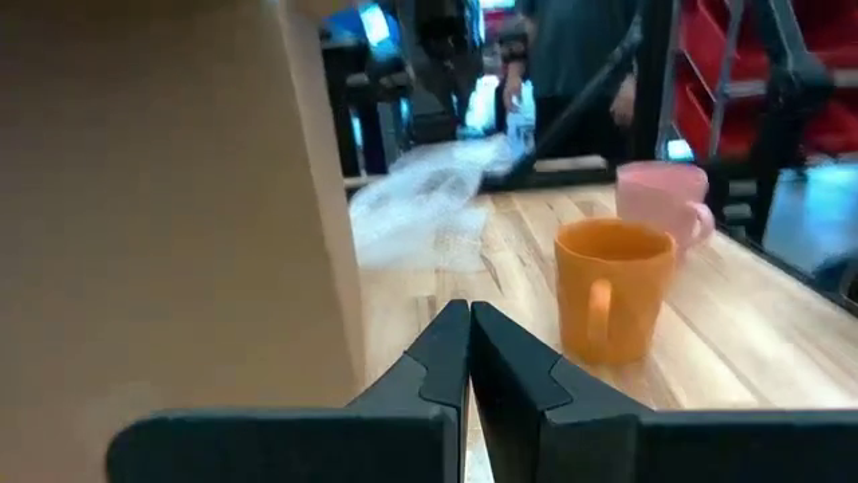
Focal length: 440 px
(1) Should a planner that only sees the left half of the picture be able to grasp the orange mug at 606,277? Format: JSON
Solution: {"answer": "no"}
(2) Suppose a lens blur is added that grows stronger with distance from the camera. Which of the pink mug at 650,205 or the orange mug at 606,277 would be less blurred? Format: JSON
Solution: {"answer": "the orange mug"}
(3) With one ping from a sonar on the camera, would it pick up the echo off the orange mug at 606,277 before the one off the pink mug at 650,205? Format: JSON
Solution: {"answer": "yes"}
